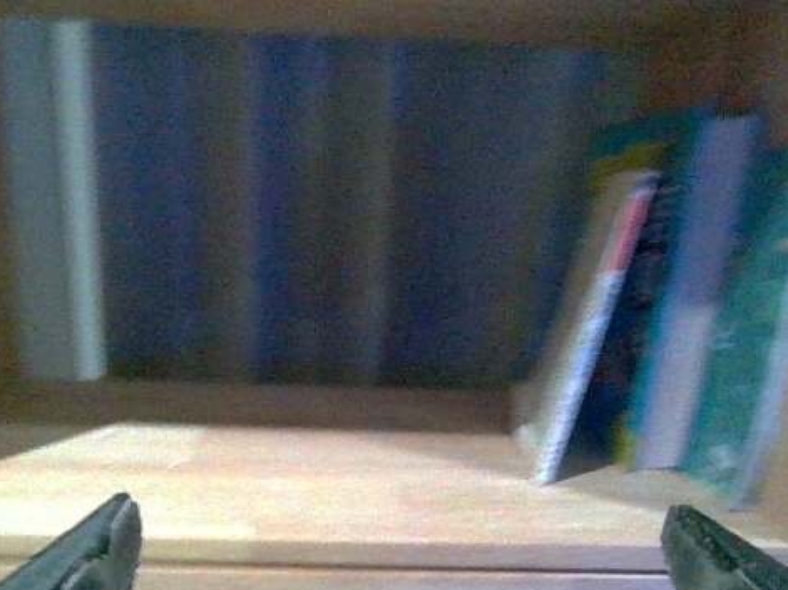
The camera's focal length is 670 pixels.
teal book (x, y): column 752, row 333
